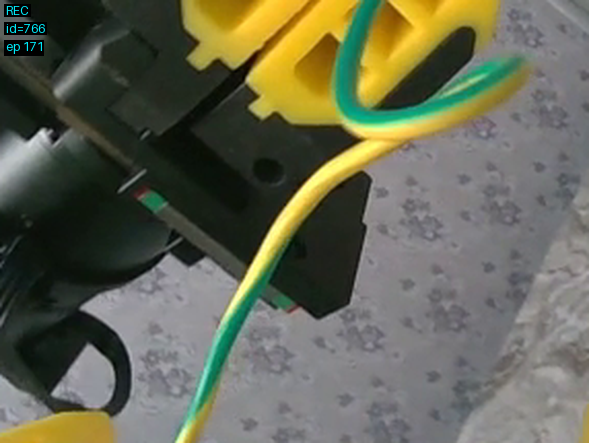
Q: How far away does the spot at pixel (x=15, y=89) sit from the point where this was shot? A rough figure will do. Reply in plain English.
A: It's about 15 centimeters away.
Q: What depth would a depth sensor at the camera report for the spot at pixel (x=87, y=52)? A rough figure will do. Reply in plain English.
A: 13 centimeters, roughly.
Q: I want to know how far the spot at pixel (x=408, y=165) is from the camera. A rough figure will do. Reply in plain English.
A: About 75 centimeters from the camera.
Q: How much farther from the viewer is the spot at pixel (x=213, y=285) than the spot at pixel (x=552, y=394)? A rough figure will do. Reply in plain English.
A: 10 centimeters, approximately.
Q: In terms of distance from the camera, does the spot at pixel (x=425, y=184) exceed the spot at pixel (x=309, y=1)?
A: yep
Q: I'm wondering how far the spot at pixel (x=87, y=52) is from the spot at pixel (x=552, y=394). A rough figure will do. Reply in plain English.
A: 53 centimeters or so.
